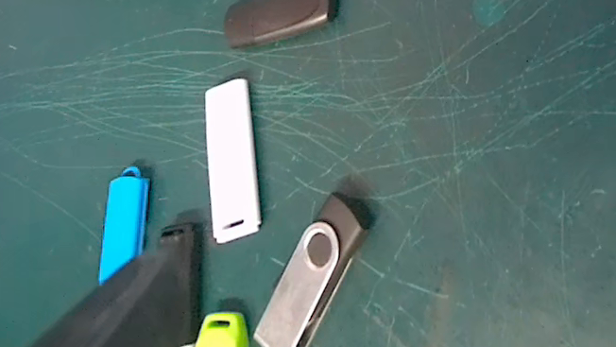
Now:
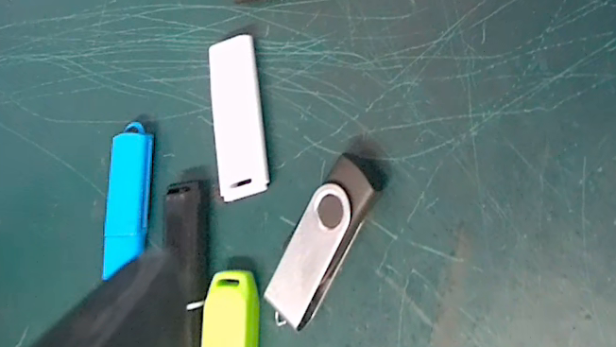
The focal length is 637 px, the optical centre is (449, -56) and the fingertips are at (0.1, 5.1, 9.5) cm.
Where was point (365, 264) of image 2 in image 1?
[352, 303]
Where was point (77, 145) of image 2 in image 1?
[74, 190]
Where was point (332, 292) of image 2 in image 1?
[320, 332]
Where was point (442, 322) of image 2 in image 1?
out of view
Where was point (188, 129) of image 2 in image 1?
[183, 172]
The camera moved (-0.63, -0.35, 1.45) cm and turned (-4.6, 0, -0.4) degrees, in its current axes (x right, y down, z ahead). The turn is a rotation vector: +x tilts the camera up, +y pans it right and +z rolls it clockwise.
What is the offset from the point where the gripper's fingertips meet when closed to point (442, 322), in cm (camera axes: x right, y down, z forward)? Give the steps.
In image 1: out of view, so can't triangulate
Depth ≈ 21.1 cm
Right of the camera ≈ -0.2 cm
Down from the camera ≈ 11.7 cm
From the fingertips = (right, down, depth) - fingertips = (-0.2, 11.7, 21.1) - (0.1, 5.1, 9.5) = (-0.3, 6.6, 11.6) cm
Between the fingers? no
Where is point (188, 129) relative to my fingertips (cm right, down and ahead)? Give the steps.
In image 1: (183, 172)
Lens distortion: small, but non-square pixels can throw off triangulation
Depth ≈ 26.7 cm
Right of the camera ≈ -11.0 cm
Down from the camera ≈ 7.2 cm
From the fingertips = (right, down, depth) - fingertips = (-11.0, 7.2, 26.7) - (0.1, 5.1, 9.5) = (-11.1, 2.1, 17.2) cm
Between the fingers? no
